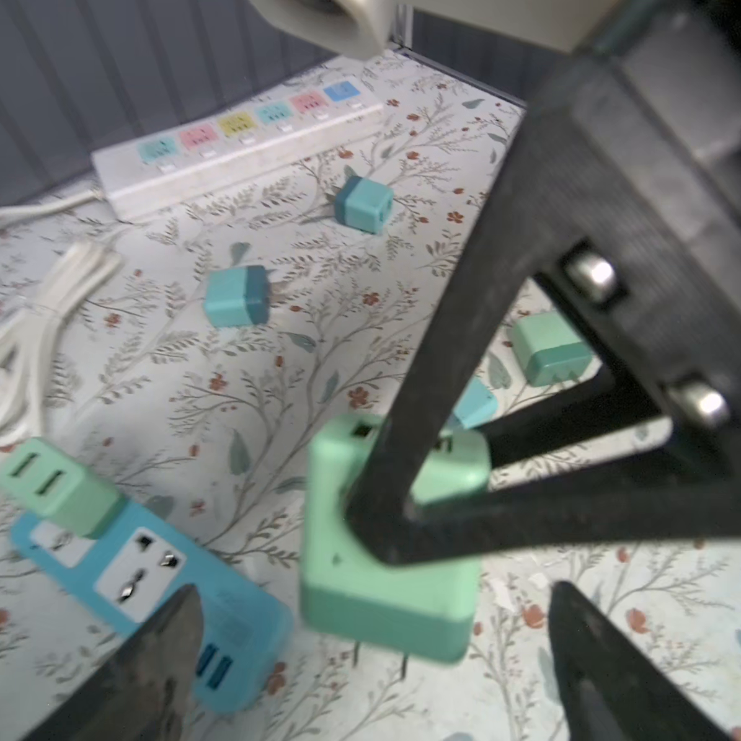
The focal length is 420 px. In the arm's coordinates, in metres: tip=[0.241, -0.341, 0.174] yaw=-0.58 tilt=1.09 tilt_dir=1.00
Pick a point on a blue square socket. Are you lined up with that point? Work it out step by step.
Blue square socket: pixel (363, 199)
Going straight down, the gripper lands at: (370, 610)
Gap right in the picture ≈ -0.006 m
Gap up in the picture ≈ 0.327 m
Picture right, in the arm's axes = (cos(yaw), sin(yaw)) = (cos(-0.58), sin(-0.58)) = (0.836, -0.548)
Picture up, in the arm's axes = (-sin(yaw), cos(yaw)) = (0.548, 0.836)
Move = gap right × picture right + gap up × picture up = -0.006 × (0.836, -0.548) + 0.327 × (0.548, 0.836) = (0.174, 0.277) m
Target = tip + move = (0.241, -0.341) + (0.174, 0.277) = (0.415, -0.064) m
Length of the move = √(0.174² + 0.277²) = 0.327 m
Lined up (within 0.02 m)? 0.327 ≥ 0.02, so no
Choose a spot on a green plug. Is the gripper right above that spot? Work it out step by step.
Green plug: pixel (40, 475)
Going straight down, the gripper lands at: (370, 610)
Gap right in the picture ≈ -0.159 m
Gap up in the picture ≈ 0.067 m
Picture right, in the arm's axes = (cos(yaw), sin(yaw)) = (cos(-0.58), sin(-0.58)) = (0.836, -0.548)
Picture up, in the arm's axes = (-sin(yaw), cos(yaw)) = (0.548, 0.836)
Move = gap right × picture right + gap up × picture up = -0.159 × (0.836, -0.548) + 0.067 × (0.548, 0.836) = (-0.096, 0.143) m
Target = tip + move = (0.241, -0.341) + (-0.096, 0.143) = (0.145, -0.198) m
Length of the move = √((-0.096)² + 0.143²) = 0.172 m
Lined up (within 0.02 m)? 0.172 ≥ 0.02, so no
